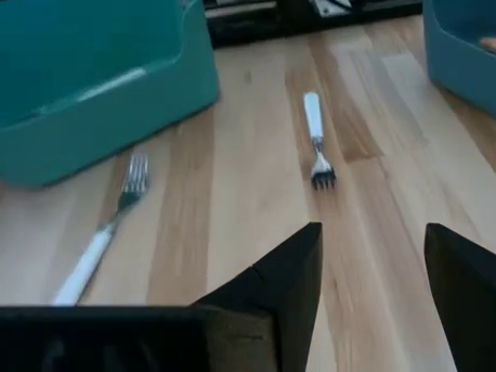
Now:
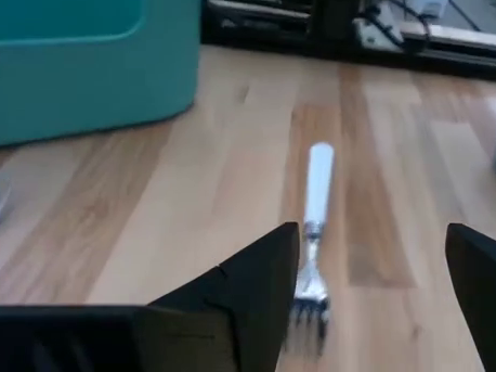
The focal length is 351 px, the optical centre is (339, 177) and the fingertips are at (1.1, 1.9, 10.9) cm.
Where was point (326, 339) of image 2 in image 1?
[337, 188]
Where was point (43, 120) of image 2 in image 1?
[143, 125]
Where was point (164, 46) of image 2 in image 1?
[198, 59]
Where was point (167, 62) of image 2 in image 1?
[201, 68]
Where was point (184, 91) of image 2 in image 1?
[214, 85]
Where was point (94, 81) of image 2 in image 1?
[165, 93]
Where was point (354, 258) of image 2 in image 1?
[345, 150]
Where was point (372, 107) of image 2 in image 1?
[338, 59]
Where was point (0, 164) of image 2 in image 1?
[129, 159]
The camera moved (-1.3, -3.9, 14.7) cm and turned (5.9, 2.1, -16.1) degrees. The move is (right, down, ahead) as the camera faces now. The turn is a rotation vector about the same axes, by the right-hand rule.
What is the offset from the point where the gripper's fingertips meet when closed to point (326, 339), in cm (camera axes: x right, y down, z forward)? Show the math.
In image 1: (337, 188)
Lens distortion: small
Without the rotation = (337, 188) rotated by (-5.9, -2.1, 16.1) degrees = (316, 221)
Shift in y = 221 - 339 = -118 px
Pixels from centre = 221 - 177 = 44 px
Depth = (focal length * move down - pixels from centre * move ahead) / shift = (351 * (-3.9) - 44 * 14.7) / (-118) = (-1368.9 - 646.8) / (-118) = -2015.7 / (-118) = 17.1 cm
Right of the camera = (x - centre x) * depth / focal length = (326 - 339) * 17.1 / 351 = -0.6 cm
Down from the camera = (y - centre y) * depth / focal length = (339 - 177) * 17.1 / 351 = 7.9 cm
From the fingertips = (right, down, depth) - fingertips = (-0.6, 7.9, 17.1) - (1.1, 1.9, 10.9) = (-1.7, 6.0, 6.2) cm
If I closed now, would that point be between the fingertips? no
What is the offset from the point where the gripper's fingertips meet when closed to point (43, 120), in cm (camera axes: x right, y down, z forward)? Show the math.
In image 1: (143, 125)
Lens distortion: small
Without the rotation = (143, 125) rotated by (-5.9, -2.1, 16.1) degrees = (147, 106)
Shift in x = 147 - 43 = 104 px
Pixels from centre = 147 - 339 = -192 px
Depth = (focal length * move right - pixels from centre * move ahead) / shift = (351 * (-1.3) - (-192) * 14.7) / 104 = (-456.3 - (-2822.4)) / 104 = 2366.1 / 104 = 22.8 cm
Right of the camera: about -19.5 cm
Down from the camera: about -3.7 cm
From the fingertips = (right, down, depth) - fingertips = (-19.5, -3.7, 22.8) - (1.1, 1.9, 10.9) = (-20.6, -5.6, 11.9) cm
If I closed now, would that point be between the fingertips? no
